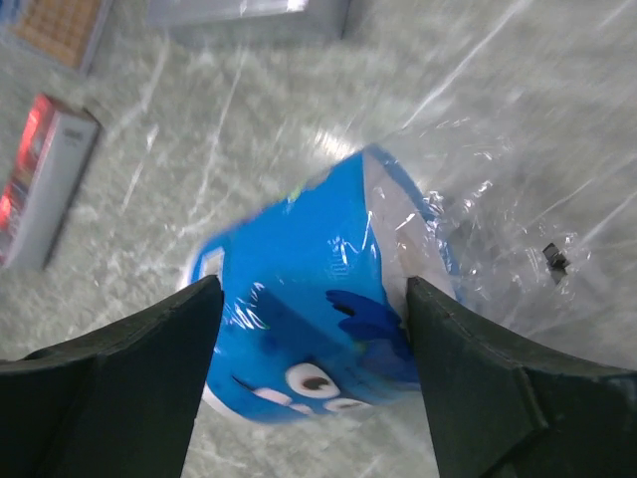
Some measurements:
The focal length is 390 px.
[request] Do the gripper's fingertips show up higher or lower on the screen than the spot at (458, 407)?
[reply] Higher.
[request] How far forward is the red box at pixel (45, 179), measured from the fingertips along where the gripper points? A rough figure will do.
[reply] 23cm.
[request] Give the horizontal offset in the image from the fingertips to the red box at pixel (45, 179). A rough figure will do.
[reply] Left: 29cm.
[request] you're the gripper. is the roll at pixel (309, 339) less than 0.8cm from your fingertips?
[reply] No.
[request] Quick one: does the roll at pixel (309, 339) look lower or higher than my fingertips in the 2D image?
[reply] Lower.
